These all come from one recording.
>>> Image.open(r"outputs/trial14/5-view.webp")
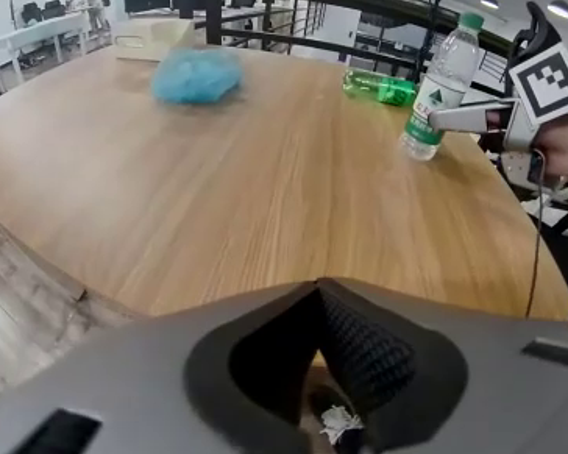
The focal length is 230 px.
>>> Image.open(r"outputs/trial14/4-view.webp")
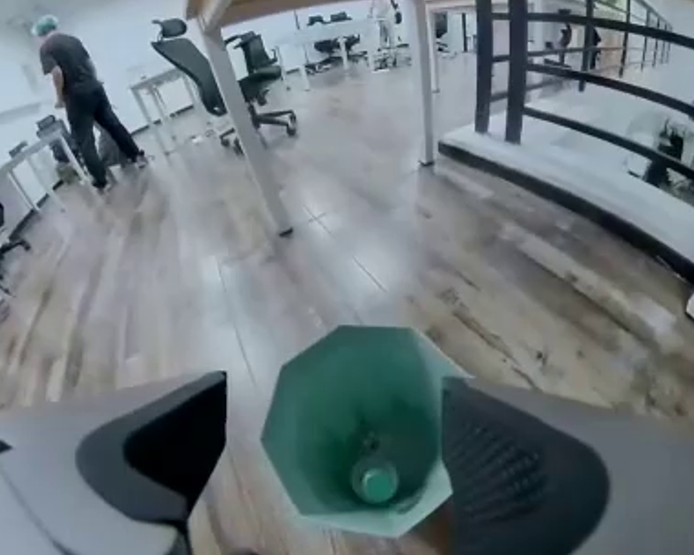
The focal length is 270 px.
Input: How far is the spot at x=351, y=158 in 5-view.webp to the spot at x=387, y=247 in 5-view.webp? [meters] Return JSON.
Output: {"value_m": 0.143}
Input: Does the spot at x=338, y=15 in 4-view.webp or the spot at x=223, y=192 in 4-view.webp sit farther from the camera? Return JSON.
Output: {"value": "spot at x=338, y=15 in 4-view.webp"}
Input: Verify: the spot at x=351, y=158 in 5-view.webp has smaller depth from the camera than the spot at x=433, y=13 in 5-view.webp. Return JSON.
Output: {"value": true}
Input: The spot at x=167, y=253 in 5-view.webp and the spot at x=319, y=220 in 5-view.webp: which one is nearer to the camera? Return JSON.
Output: {"value": "spot at x=167, y=253 in 5-view.webp"}
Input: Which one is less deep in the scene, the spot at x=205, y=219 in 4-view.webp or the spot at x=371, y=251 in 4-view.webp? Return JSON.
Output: {"value": "spot at x=371, y=251 in 4-view.webp"}
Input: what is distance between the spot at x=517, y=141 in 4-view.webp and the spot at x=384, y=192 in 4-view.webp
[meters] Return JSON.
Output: {"value_m": 0.582}
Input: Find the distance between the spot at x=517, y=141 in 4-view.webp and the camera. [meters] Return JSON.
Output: {"value_m": 0.907}
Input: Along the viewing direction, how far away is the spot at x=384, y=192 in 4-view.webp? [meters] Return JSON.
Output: {"value_m": 1.000}
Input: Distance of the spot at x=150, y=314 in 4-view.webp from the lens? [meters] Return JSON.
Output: {"value_m": 0.801}
